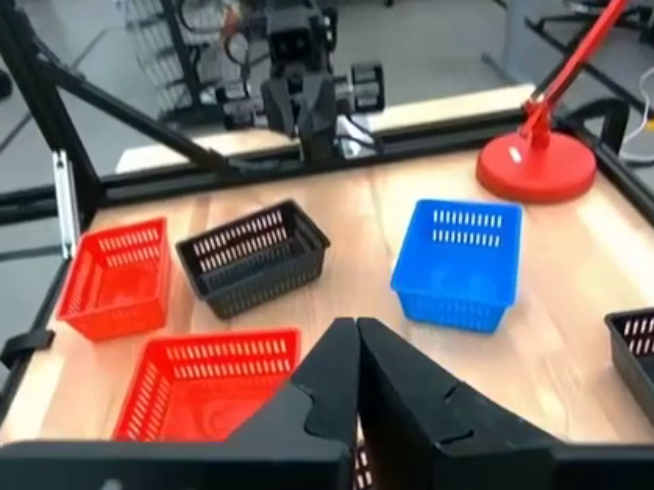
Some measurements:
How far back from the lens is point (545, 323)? about 50.2 centimeters
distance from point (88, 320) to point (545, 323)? about 47.0 centimeters
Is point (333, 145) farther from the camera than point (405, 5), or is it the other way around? point (405, 5)
